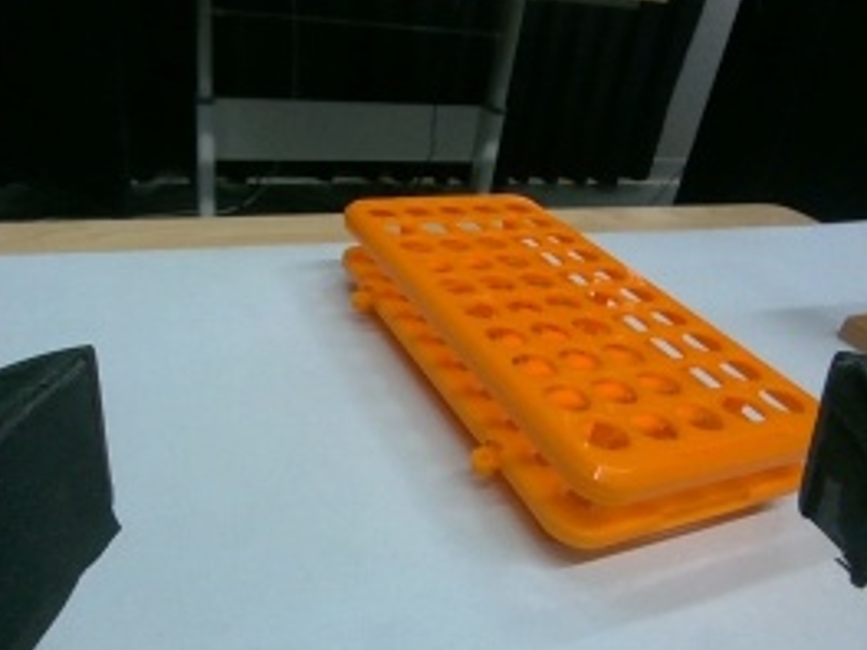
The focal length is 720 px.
> how long is the orange rack seen at (635, 421) actually, not in the image
Measure in centimetres.
Somewhere around 22.9 centimeters.
> Please report the distance between the lens and the orange rack seen at (635, 421). Measure in centimetres.
It's about 25.9 centimeters away.
